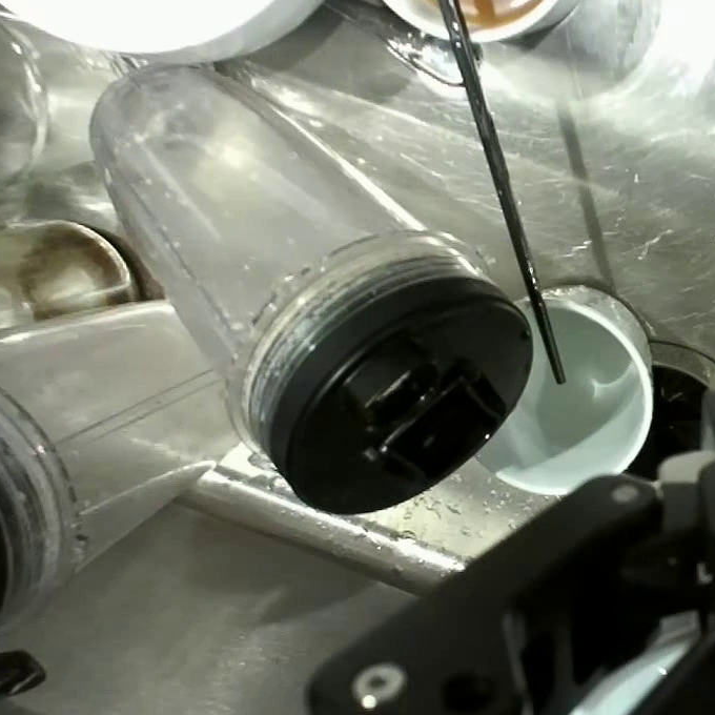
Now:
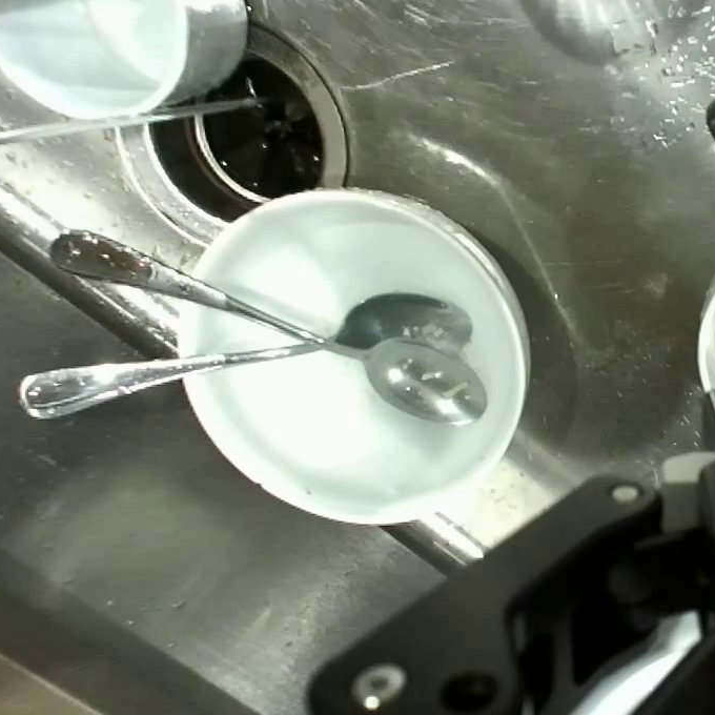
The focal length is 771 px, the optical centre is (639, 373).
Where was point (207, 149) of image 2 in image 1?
hidden
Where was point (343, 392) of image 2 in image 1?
out of view
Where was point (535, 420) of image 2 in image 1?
out of view
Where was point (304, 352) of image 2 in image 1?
out of view
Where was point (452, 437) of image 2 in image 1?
out of view
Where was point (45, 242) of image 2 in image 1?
hidden
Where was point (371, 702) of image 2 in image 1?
on the gripper
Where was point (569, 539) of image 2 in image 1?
on the gripper
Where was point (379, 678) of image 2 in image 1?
on the gripper
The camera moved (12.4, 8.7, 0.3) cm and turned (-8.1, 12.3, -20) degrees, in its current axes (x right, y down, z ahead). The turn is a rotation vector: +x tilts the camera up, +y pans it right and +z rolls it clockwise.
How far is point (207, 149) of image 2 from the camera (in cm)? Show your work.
Match in image 1: hidden, so can't triangulate
Depth: about 40.1 cm
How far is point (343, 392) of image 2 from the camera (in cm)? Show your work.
Match in image 1: out of view, so can't triangulate
Depth: about 39.6 cm
